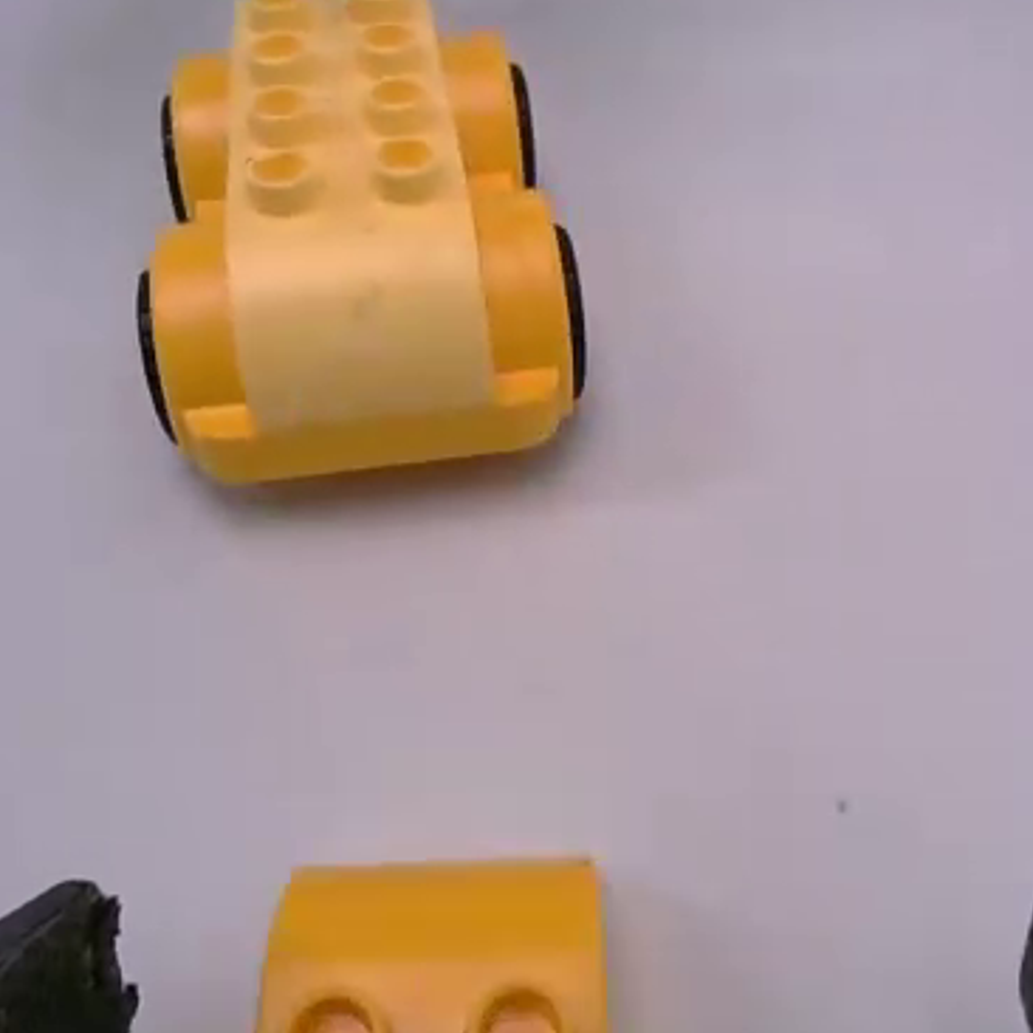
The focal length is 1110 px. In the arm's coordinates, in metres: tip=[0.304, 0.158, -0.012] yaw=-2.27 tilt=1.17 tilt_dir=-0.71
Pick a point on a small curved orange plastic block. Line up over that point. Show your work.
Small curved orange plastic block: at (438, 924)
Where the gripper would land: (572, 963)
Gap right in the image ≈ -0.012 m
Gap up in the image ≈ 0.004 m
Image right, in the arm's axes = (cos(yaw), sin(yaw)) = (cos(-2.27), sin(-2.27)) = (-0.644, -0.765)
Image up, in the arm's axes = (-sin(yaw), cos(yaw)) = (0.765, -0.644)
Move = gap right * image right + gap up * image up = -0.012 * (-0.644, -0.765) + 0.004 * (0.765, -0.644) = (0.011, 0.007) m
New position = tip + move = (0.304, 0.158) + (0.011, 0.007) = (0.315, 0.165) m
Distance to move = sqrt(0.011^2 + 0.007^2) = 0.013 m
Lined up before moving (within 0.02 m)? 0.013 < 0.02, so yes
